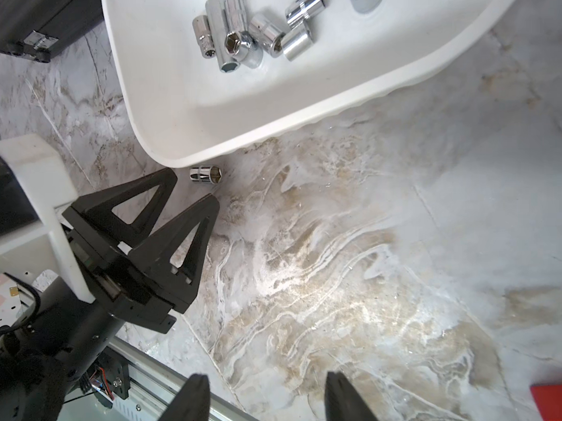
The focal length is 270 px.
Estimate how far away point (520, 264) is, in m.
0.160
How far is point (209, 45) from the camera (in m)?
0.225
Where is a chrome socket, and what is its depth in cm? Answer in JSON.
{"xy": [267, 35], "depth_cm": 19.7}
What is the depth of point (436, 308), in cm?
18.8
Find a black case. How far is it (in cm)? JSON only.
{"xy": [31, 25], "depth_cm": 28.5}
